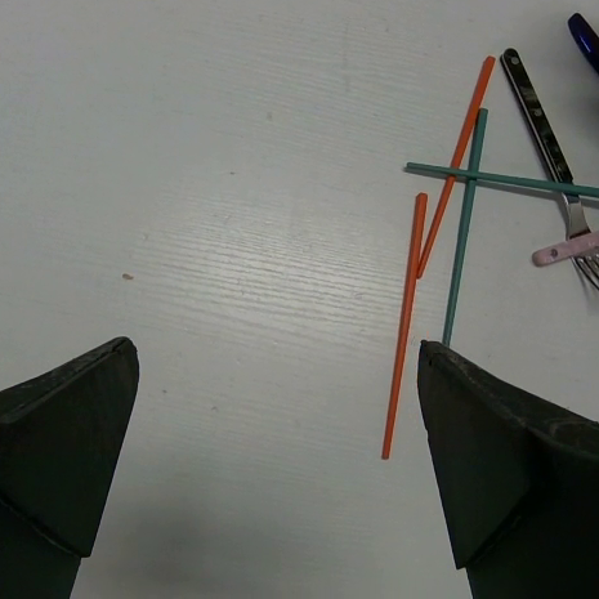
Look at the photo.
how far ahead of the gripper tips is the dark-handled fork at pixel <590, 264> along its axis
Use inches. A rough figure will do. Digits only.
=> 7
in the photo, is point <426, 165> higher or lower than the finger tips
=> higher
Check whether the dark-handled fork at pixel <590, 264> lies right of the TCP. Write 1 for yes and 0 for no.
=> 1
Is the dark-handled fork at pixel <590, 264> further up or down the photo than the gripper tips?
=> up
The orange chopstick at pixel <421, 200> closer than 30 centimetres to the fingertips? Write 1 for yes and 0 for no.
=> 1
